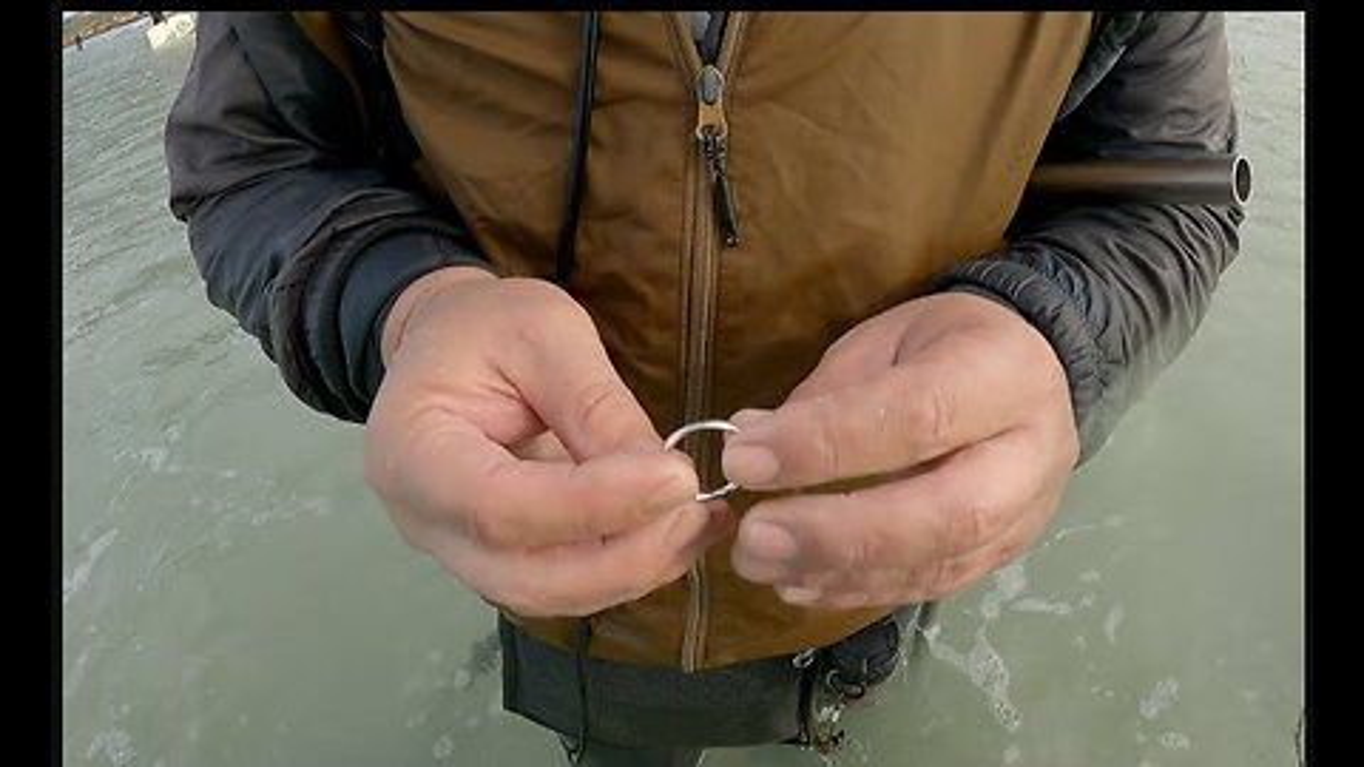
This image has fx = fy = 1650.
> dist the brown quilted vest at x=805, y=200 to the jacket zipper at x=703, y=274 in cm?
6.1 cm
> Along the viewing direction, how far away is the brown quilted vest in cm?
79.2 cm
